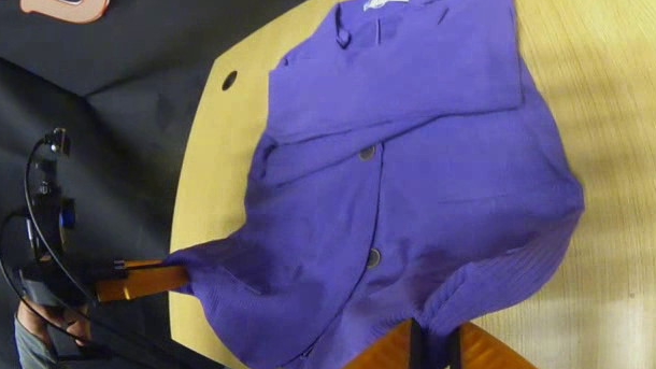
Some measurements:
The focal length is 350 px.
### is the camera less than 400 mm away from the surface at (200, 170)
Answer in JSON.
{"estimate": false}

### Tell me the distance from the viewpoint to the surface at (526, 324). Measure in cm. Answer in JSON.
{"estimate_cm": 22.1}

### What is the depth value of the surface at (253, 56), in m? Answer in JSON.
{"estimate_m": 0.699}

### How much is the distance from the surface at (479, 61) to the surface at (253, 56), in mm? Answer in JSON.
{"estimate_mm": 535}

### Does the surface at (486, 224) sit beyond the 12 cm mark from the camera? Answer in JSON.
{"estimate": true}

